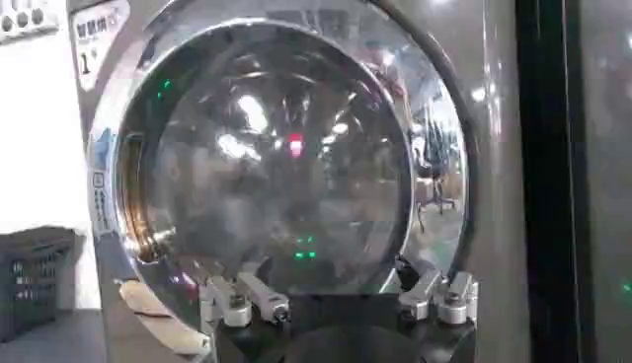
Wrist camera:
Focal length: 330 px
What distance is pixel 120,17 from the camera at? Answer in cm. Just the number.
49.6
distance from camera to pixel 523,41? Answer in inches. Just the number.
18.6
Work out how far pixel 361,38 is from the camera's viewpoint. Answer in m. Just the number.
0.438
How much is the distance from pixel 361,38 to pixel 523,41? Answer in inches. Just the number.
9.6
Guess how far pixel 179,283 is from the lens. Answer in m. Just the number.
0.540
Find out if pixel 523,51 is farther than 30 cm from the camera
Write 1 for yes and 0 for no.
1
